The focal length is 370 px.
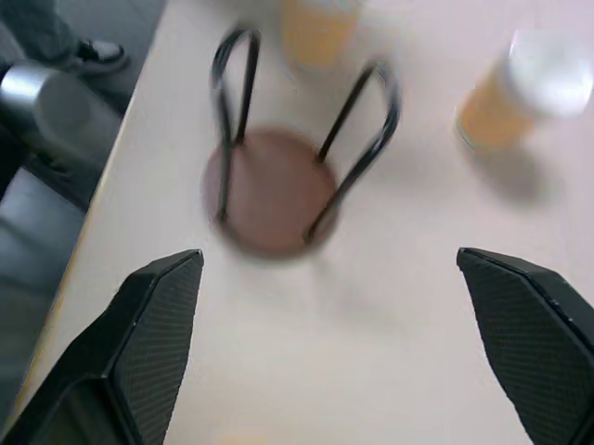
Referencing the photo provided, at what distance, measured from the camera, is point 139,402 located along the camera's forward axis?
6.3cm

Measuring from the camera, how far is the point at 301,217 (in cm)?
27.3

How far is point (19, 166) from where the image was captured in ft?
1.338

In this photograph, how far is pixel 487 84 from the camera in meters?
0.293

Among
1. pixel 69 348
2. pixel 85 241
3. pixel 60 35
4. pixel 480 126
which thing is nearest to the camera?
pixel 69 348

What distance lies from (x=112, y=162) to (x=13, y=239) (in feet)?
2.923

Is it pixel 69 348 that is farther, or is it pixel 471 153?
pixel 471 153

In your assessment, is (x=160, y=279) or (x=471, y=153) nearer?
(x=160, y=279)

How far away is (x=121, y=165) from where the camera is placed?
26.6 centimetres

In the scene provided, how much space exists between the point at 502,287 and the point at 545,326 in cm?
1.5

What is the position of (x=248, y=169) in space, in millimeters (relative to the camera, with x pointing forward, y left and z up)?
(276, 33, 40)

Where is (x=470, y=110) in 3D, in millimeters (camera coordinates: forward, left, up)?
(317, -156, 98)

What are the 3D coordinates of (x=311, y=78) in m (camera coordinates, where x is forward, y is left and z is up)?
(0.327, -0.017, 0.129)

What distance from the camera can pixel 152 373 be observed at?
68 mm

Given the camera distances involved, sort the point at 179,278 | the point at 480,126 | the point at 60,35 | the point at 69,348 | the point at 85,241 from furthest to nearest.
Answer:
the point at 60,35 > the point at 480,126 > the point at 85,241 > the point at 179,278 > the point at 69,348

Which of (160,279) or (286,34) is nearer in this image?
(160,279)

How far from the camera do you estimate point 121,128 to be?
0.909ft

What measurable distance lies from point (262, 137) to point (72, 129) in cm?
26.3

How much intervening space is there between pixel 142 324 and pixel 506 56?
0.326 meters

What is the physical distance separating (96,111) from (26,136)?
79mm

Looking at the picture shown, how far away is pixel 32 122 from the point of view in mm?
380

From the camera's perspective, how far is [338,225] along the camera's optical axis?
28.7 cm

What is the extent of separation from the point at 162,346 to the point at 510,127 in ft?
1.027
